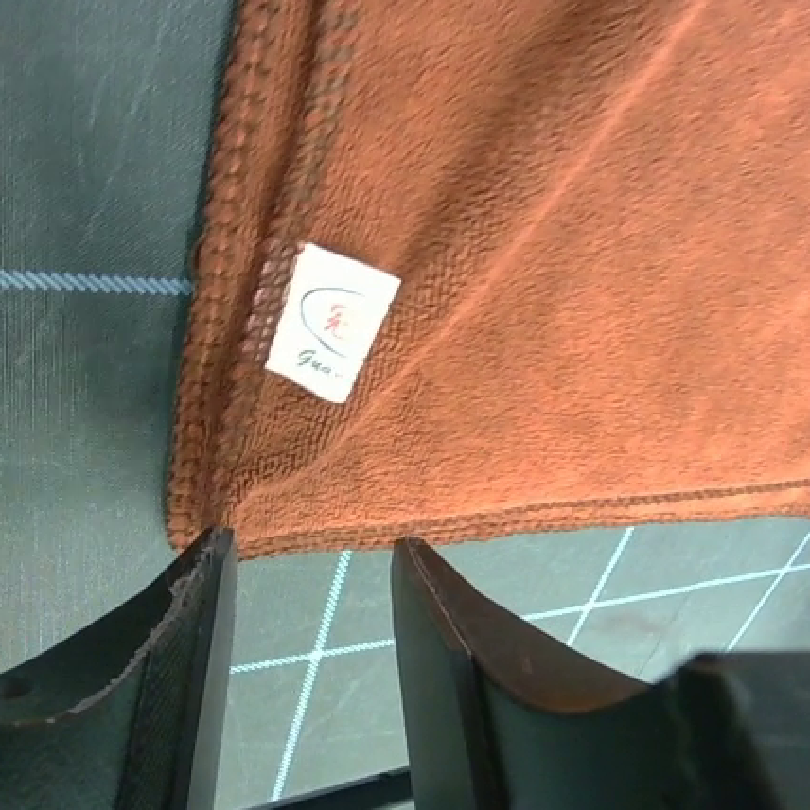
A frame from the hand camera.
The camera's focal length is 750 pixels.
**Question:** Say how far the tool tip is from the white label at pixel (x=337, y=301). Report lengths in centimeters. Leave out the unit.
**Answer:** 4.9

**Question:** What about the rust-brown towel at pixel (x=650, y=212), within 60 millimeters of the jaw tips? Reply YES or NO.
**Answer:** NO

